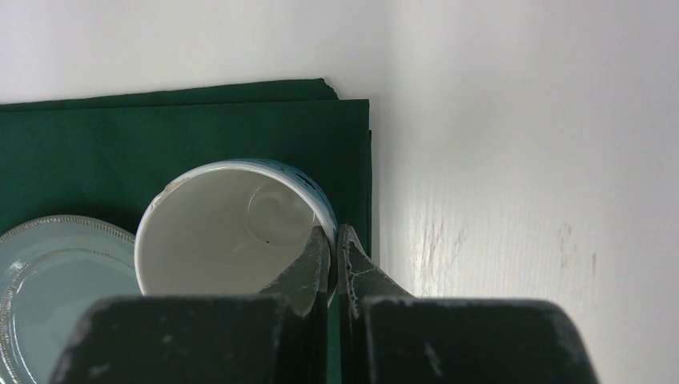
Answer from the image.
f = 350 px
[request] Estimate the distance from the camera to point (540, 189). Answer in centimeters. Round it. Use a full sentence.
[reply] The distance between the camera and point (540, 189) comes out to 23 cm.
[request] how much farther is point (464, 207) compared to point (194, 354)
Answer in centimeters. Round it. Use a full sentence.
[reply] Along the optical axis, point (464, 207) is offset behind point (194, 354) by 21 cm.
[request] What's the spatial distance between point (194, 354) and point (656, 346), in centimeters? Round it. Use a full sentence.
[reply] As the crow flies, point (194, 354) to point (656, 346) is 33 cm.
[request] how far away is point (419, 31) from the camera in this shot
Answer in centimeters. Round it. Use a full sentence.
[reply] Relative to the camera, point (419, 31) sits at a depth of 23 cm.
